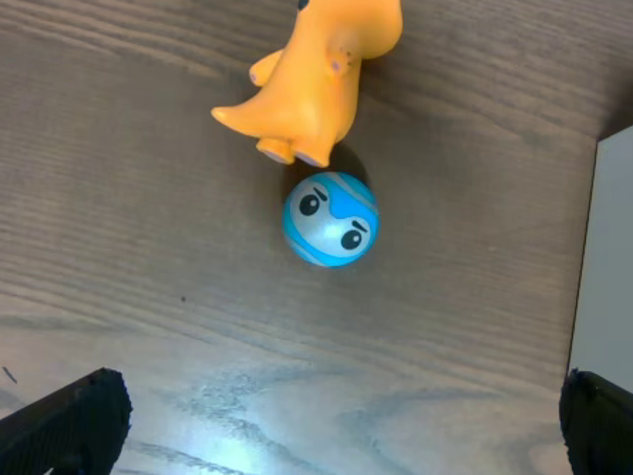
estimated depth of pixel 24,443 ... 3 in.
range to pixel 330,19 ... 11 in.
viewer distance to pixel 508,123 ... 13 in.
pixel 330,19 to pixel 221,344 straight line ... 9 in.
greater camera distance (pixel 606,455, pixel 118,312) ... Pixel 118,312.
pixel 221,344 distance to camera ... 12 in.
